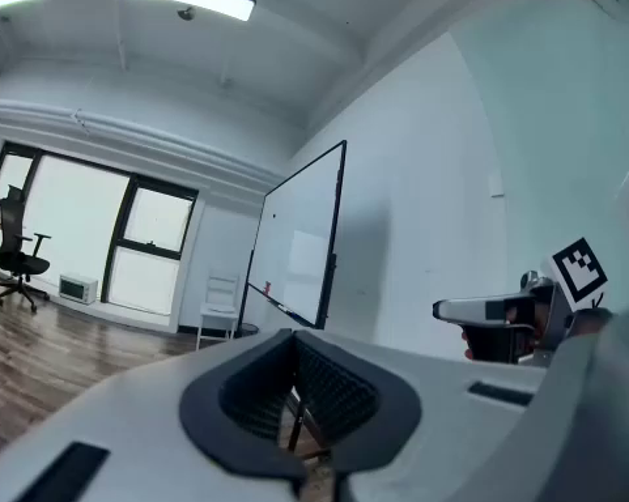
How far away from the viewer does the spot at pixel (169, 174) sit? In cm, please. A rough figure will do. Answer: About 192 centimeters
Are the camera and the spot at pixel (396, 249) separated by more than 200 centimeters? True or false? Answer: False
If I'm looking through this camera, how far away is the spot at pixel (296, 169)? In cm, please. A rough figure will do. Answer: About 233 centimeters
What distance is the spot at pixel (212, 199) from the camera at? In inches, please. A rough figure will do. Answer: About 88 inches
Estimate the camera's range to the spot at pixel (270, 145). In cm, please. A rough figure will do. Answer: About 245 centimeters
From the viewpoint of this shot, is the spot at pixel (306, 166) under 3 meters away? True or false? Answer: True
